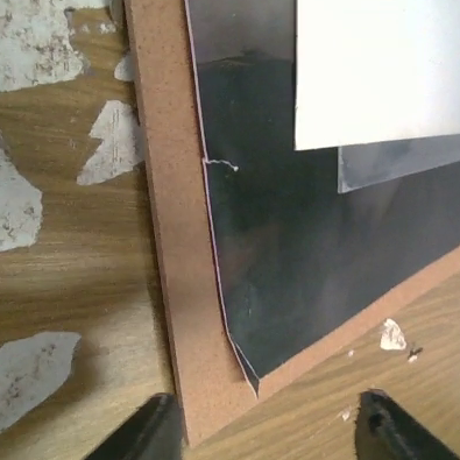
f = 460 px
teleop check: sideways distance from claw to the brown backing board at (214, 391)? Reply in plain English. Close to 1.5 cm to the left.
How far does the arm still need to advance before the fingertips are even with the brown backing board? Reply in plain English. Roughly 2.5 cm.
